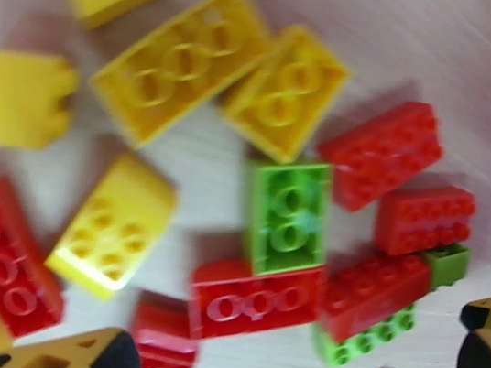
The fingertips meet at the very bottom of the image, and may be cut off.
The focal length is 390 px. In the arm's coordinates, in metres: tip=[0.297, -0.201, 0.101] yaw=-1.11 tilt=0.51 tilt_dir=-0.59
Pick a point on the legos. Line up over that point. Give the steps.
Legos: at (283, 215)
Spot straight below the gripper: (208, 230)
Gap right in the picture ≈ 0.027 m
Gap up in the picture ≈ 0.011 m
Picture right, in the arm's axes = (cos(yaw), sin(yaw)) = (cos(-1.11), sin(-1.11)) = (0.445, -0.896)
Picture up, in the arm's axes = (-sin(yaw), cos(yaw)) = (0.896, 0.445)
Move = gap right × picture right + gap up × picture up = 0.027 × (0.445, -0.896) + 0.011 × (0.896, 0.445) = (0.022, -0.019) m
New position = tip + move = (0.297, -0.201) + (0.022, -0.019) = (0.319, -0.220) m
Distance to move = √(0.022² + (-0.019)²) = 0.029 m
Lined up to begin with (within 0.02 m)? 0.029 ≥ 0.02, so no
